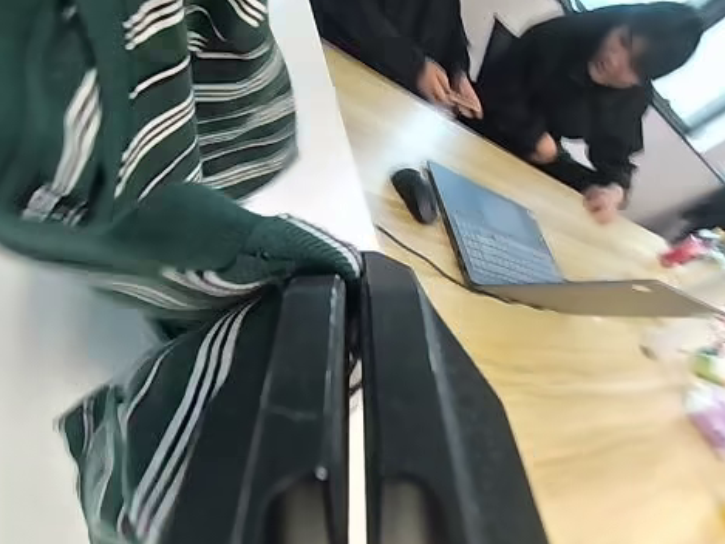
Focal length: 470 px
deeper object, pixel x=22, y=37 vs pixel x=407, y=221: pixel x=407, y=221
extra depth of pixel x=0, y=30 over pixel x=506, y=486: 5.4 cm
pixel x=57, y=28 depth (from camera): 12.0 cm
